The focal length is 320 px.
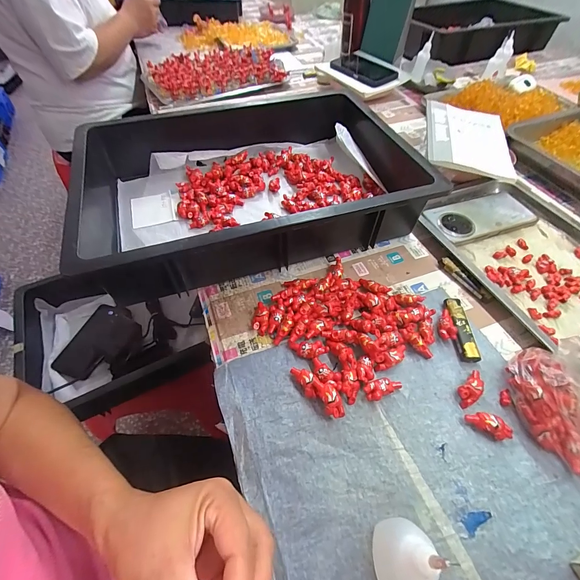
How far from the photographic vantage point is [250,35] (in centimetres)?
113.0

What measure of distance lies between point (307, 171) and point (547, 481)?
488 mm

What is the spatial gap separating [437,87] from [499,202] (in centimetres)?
39.2

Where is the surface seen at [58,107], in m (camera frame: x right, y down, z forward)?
(-0.691, -0.547, 0.943)

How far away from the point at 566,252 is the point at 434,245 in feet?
0.591

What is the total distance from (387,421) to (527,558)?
136mm

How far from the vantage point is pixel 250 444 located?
295 mm

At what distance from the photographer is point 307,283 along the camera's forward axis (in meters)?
0.398

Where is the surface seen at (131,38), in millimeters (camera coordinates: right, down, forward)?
(-624, -986, 1237)

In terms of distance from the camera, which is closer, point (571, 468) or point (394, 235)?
point (571, 468)

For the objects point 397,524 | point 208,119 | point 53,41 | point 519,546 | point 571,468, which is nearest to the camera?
point 397,524

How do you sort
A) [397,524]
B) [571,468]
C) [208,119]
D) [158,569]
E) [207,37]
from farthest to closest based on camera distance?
[207,37], [208,119], [571,468], [397,524], [158,569]

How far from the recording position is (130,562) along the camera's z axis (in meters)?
0.194

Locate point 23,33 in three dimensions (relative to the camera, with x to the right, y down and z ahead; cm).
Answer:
(-71.0, -68.4, 84.0)

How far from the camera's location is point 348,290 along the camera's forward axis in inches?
15.52

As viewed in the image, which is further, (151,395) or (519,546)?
(151,395)

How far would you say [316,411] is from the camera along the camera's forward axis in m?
0.317

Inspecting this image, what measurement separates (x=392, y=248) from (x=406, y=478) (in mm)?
289

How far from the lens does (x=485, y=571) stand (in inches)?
9.48

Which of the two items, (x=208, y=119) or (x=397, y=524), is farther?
(x=208, y=119)

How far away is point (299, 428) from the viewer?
303 mm

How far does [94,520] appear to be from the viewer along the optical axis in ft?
0.708

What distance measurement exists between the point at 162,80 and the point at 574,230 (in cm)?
97.1
